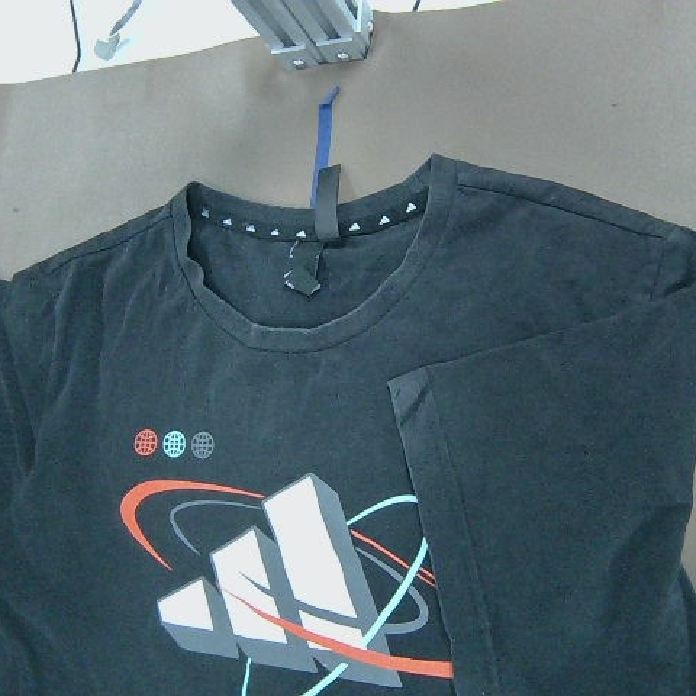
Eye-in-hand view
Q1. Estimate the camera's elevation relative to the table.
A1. The camera is at 38.3 centimeters.

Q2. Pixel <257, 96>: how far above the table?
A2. It's 0.0 centimeters up.

